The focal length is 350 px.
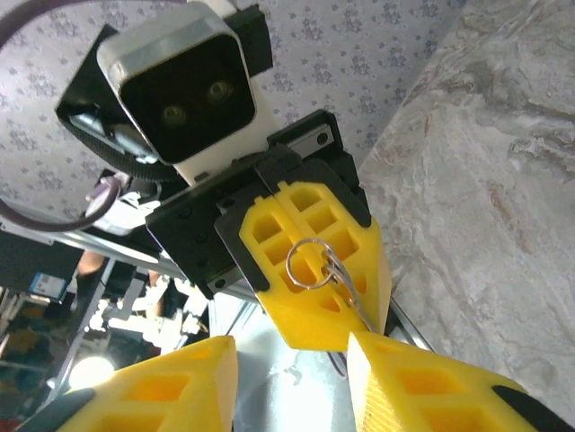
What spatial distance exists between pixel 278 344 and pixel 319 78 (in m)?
0.586

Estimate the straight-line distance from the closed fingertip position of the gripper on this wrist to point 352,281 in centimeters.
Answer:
3.5

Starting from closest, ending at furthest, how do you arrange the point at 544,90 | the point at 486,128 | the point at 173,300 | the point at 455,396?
1. the point at 455,396
2. the point at 544,90
3. the point at 486,128
4. the point at 173,300

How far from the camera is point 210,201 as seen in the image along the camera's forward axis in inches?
6.12

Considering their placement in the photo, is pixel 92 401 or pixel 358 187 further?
pixel 358 187

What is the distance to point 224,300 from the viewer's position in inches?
46.53

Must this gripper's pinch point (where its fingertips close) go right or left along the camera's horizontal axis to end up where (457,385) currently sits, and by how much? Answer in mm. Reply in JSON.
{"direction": "right", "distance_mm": 31}

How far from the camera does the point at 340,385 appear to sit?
57.1 cm

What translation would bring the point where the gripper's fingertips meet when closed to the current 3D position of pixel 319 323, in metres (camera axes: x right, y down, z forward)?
(0.009, 0.000, 0.023)

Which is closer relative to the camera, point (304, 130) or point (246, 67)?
point (246, 67)

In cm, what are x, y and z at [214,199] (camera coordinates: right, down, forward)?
(-3.3, -0.8, 15.6)

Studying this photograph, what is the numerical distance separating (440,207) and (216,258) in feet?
1.483

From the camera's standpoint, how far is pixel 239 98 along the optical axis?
5.32 inches

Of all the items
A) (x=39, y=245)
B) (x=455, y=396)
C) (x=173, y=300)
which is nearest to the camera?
(x=455, y=396)

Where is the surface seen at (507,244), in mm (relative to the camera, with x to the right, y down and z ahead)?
(266, 34, 423)

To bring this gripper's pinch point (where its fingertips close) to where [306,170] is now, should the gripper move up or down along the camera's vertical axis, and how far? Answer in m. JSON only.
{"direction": "up", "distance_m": 0.055}

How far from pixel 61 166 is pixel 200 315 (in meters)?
0.811

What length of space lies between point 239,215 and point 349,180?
0.072m

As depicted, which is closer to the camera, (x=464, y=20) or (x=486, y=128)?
(x=486, y=128)

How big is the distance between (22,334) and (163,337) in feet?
10.461

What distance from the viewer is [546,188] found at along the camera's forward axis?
16.09 inches

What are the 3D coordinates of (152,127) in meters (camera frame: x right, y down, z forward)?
(-0.049, -0.032, 0.126)

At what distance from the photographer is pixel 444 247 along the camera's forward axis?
0.501m

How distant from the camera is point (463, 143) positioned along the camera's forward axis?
54.6 cm

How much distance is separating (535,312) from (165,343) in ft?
4.286

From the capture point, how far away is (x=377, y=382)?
66 mm

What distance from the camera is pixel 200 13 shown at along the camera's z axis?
115mm
